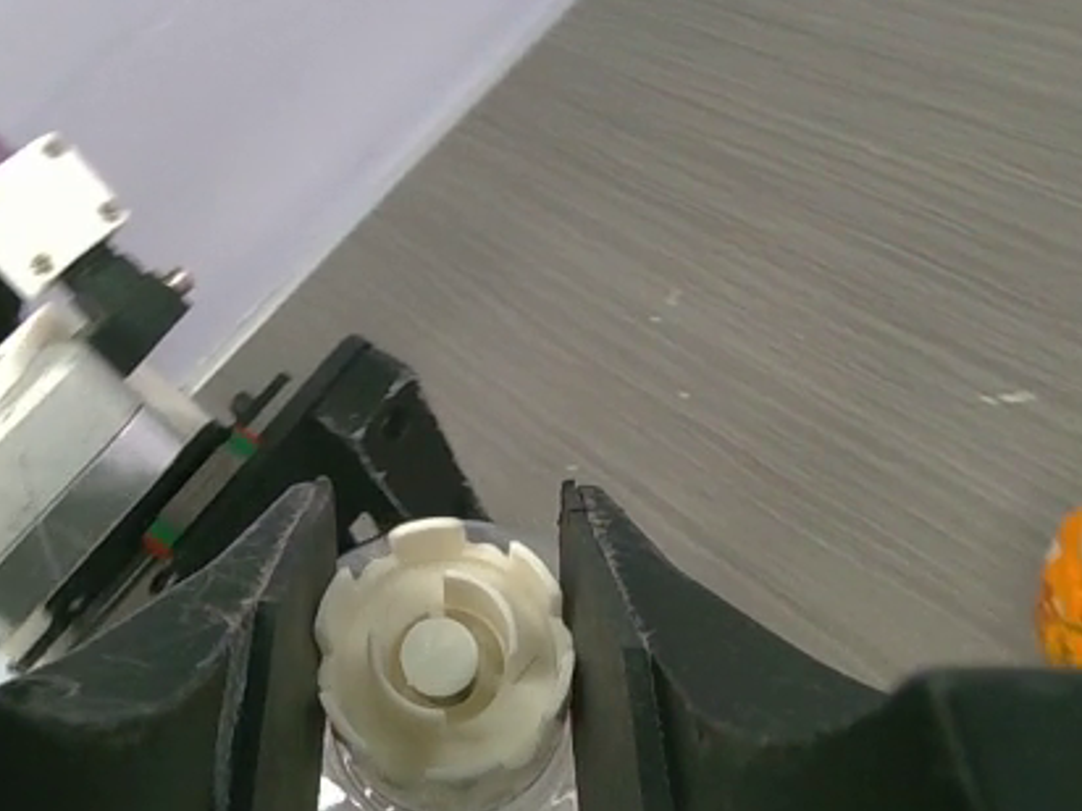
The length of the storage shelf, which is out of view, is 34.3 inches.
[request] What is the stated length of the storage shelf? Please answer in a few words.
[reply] 34.3 inches
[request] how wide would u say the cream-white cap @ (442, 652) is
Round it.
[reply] Best guess: 1 inch.
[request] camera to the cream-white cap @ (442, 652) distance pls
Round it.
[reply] Maybe 5 inches.
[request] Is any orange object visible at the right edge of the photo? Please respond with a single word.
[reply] Yes
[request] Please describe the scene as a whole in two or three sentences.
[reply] Two dark, scuffed gripper fingers hold a cream-white, cap-like item above a grey-brown surface with a streaked pattern. On the left, there is further mechanical equipment with black, white and silver parts, and a pale lavender area lies beyond the surface at the upper left. Part of an orange object is visible at the right edge.
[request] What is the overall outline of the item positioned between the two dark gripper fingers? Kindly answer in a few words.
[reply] Round, with a notched edge
